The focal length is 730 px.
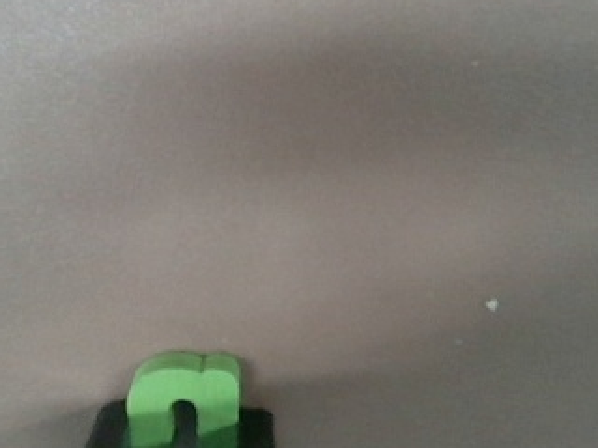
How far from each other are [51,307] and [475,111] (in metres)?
0.10

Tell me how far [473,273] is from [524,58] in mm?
43

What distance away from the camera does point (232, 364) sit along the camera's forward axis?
150mm

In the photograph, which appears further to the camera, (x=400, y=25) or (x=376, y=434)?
(x=376, y=434)

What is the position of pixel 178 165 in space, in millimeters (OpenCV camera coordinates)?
(-24, -12, 142)

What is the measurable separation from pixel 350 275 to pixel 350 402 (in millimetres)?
29

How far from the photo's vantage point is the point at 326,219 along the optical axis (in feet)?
0.48

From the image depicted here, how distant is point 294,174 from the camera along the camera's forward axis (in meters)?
0.14

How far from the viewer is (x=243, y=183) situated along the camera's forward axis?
14.4 centimetres

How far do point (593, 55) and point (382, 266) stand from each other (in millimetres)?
57

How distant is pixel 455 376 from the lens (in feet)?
0.52

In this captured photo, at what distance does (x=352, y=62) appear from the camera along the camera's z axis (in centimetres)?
13.8

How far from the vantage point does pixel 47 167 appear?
14.1 centimetres

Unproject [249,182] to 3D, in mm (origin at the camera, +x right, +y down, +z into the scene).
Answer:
(-10, -8, 143)

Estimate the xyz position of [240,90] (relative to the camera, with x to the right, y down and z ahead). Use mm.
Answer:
(-12, -26, 138)

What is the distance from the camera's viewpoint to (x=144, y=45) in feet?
0.44

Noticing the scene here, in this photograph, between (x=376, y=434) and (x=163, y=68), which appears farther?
(x=376, y=434)

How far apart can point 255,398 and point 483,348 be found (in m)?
0.05

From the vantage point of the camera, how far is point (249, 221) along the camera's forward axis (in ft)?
0.48

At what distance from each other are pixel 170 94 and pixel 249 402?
0.07 meters
